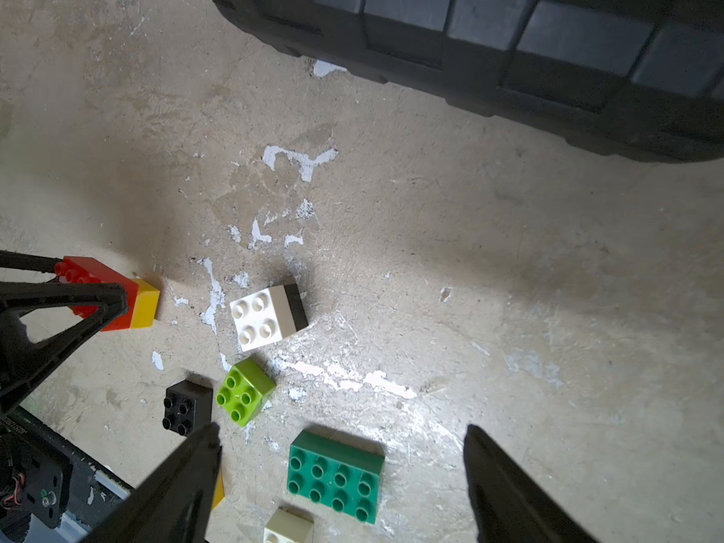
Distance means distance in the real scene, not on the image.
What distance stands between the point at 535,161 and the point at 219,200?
0.222 meters

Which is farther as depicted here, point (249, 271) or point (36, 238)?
point (36, 238)

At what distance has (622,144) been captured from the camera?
142mm

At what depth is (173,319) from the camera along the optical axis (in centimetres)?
25.7

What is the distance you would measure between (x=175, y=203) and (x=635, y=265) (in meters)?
0.320

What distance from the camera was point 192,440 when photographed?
0.081 meters

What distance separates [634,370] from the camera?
0.578 feet

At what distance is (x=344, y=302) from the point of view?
8.49 inches

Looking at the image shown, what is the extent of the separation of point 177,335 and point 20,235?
0.812ft

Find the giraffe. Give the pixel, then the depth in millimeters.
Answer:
(145,303), 244 millimeters

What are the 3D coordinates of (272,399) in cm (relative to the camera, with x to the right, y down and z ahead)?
(-7.1, 9.4, 23.4)

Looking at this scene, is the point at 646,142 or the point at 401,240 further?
the point at 401,240

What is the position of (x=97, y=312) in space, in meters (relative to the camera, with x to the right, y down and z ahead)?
(-0.170, 0.025, 0.181)

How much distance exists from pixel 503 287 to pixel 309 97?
177 millimetres

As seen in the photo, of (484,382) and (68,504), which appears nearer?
(484,382)

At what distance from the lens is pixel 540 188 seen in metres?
0.184

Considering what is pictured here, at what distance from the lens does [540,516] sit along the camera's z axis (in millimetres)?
65

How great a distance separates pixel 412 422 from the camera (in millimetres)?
207
